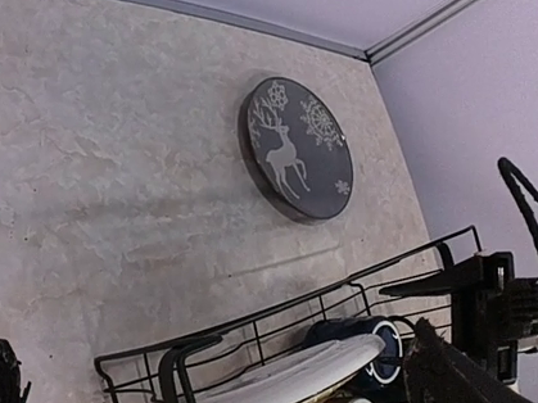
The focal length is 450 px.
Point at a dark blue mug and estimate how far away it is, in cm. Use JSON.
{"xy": [379, 374], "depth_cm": 40.5}
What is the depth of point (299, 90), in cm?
67.7
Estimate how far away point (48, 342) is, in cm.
34.1
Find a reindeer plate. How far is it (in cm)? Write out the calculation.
Position in the image: (294, 139)
Opposite edges: (267, 78), (325, 219)
Apparent span = √((325 - 267)² + (219 - 78)²) = 152 px
Actual span ≈ 21.1 cm
Distance = focal length × actual span / apparent span = 450 × 21.1 / 152 = 62.5 cm
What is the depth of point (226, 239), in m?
0.502
